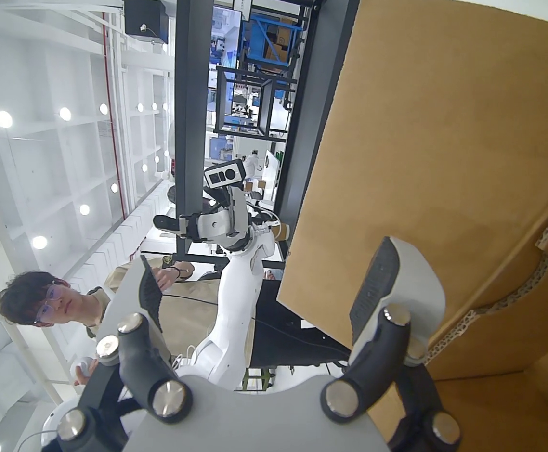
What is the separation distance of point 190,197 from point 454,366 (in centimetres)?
61.2

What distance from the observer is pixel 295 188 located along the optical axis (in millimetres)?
722

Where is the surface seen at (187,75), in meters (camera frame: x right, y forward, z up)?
(-0.189, 0.487, 0.323)

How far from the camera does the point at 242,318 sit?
49.2cm

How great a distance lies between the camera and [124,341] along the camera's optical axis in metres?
0.07

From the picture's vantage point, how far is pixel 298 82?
2.450 feet

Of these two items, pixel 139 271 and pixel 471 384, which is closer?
pixel 139 271

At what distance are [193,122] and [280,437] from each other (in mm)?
645

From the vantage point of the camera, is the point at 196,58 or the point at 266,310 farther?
the point at 266,310

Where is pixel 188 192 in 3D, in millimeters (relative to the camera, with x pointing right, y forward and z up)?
(-224, 595, 82)

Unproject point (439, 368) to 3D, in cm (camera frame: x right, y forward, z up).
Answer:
(12.8, 17.3, -11.0)

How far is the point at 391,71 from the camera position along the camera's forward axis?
0.10 metres

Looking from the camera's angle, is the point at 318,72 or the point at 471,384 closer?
the point at 471,384

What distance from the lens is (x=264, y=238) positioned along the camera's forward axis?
0.48 meters

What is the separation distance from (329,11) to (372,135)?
2.187 ft

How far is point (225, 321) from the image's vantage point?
1.609 ft

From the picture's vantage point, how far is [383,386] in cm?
6.1

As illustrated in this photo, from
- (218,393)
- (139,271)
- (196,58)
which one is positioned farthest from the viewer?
(196,58)

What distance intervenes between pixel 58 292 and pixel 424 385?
1.06 m

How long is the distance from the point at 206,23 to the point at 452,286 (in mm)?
781

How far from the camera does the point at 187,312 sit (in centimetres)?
80.9

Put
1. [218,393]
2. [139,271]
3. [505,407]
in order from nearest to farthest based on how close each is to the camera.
[218,393], [139,271], [505,407]
